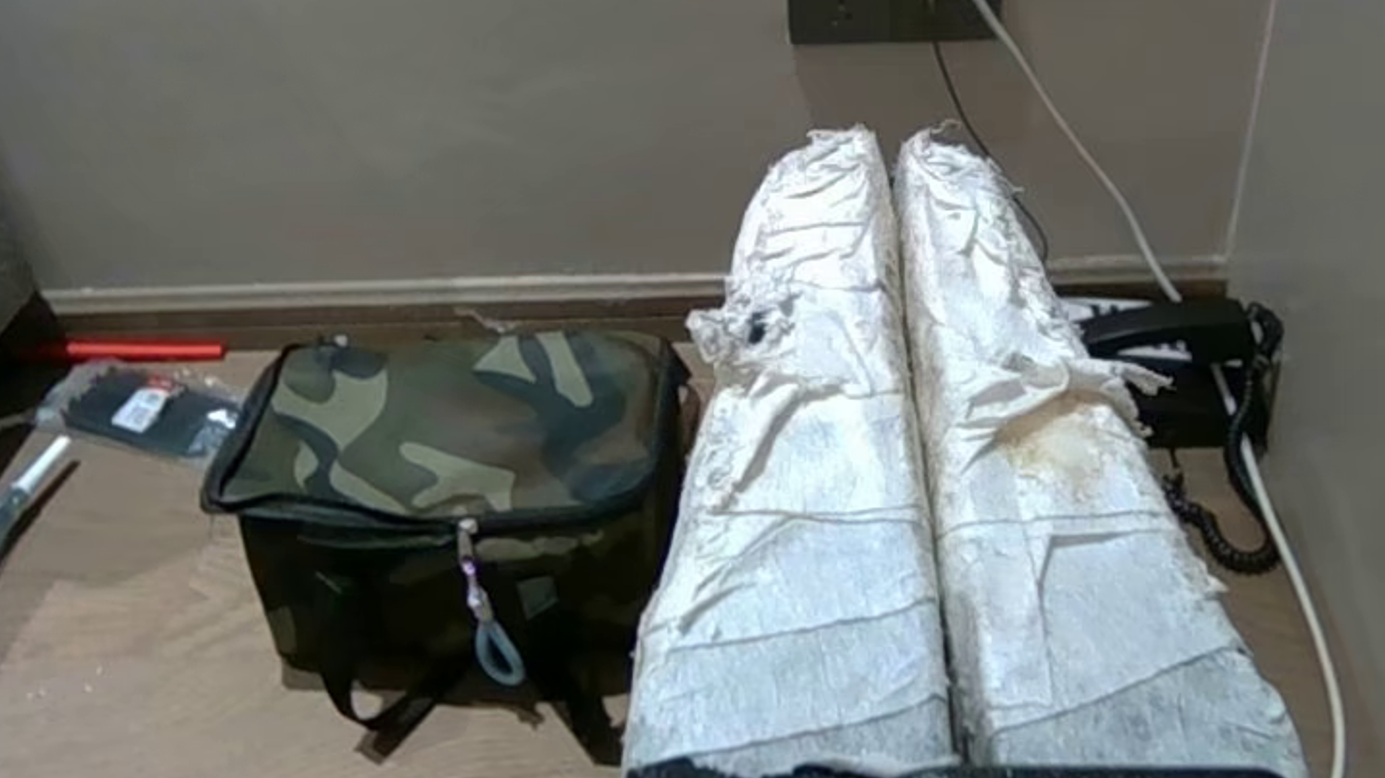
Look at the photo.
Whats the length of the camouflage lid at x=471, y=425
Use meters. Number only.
0.305
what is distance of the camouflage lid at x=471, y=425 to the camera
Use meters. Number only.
0.899
